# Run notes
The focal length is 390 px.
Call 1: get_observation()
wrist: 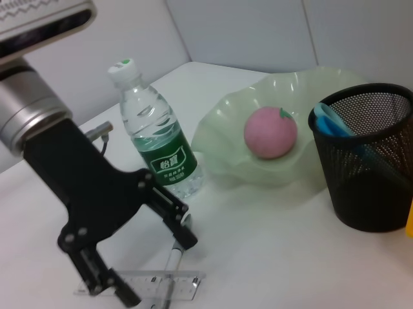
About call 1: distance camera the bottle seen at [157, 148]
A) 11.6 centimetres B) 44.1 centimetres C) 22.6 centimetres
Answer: B) 44.1 centimetres
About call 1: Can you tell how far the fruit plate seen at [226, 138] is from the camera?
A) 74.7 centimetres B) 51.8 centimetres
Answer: B) 51.8 centimetres
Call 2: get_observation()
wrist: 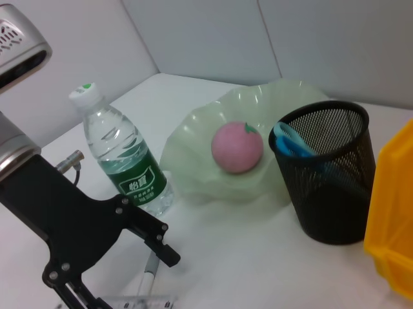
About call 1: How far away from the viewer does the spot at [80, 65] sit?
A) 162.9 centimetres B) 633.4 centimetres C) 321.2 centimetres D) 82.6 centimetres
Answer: D) 82.6 centimetres
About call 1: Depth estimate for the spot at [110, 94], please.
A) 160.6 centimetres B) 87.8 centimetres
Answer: B) 87.8 centimetres
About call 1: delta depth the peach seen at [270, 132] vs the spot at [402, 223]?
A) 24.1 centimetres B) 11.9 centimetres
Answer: B) 11.9 centimetres
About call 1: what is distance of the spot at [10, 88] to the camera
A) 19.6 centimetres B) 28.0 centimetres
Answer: B) 28.0 centimetres
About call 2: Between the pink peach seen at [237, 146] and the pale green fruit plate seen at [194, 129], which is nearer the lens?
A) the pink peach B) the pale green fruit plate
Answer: A) the pink peach
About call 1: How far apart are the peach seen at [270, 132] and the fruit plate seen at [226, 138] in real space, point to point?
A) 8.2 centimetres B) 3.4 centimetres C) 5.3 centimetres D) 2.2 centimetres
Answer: A) 8.2 centimetres
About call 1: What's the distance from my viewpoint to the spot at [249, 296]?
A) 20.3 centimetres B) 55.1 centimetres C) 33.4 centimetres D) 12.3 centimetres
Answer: C) 33.4 centimetres
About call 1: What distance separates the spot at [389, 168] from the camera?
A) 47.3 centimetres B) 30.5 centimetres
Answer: B) 30.5 centimetres
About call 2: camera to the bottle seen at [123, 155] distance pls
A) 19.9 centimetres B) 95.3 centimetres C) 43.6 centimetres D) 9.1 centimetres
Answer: C) 43.6 centimetres
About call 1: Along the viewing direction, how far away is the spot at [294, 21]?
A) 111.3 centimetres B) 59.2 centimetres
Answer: B) 59.2 centimetres
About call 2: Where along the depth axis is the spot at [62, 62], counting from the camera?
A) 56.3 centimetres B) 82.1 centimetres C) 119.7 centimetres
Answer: B) 82.1 centimetres
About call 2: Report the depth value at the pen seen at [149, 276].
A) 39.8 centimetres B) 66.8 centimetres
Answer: A) 39.8 centimetres
